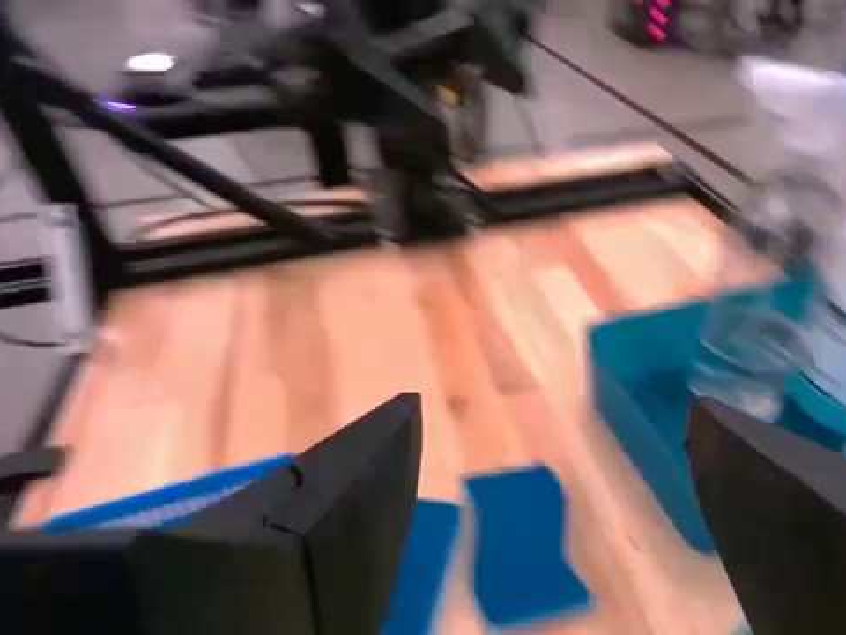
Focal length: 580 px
What forward distance along the tool axis separates the fingertips from the blue sponge at (x=531, y=590)? Around 7.0 in.
wrist view, fingers at the blue sponge at (x=531, y=590), up or down? Down.
